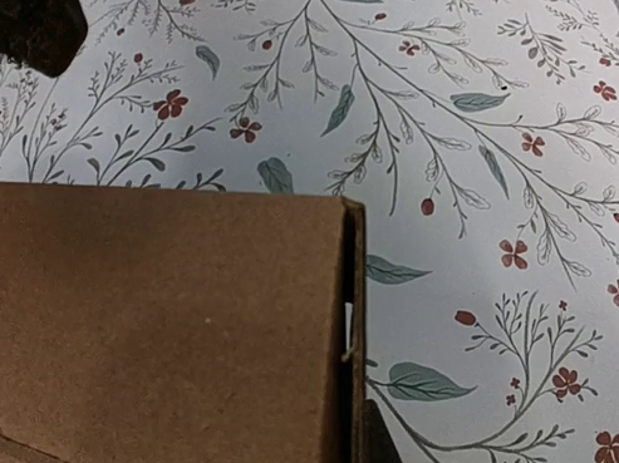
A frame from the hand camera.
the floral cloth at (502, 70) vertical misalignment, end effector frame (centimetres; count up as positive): 5.8
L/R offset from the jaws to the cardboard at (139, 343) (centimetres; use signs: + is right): -2.8
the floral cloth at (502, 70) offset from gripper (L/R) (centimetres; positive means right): 9.3
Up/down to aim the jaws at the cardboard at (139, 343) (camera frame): up
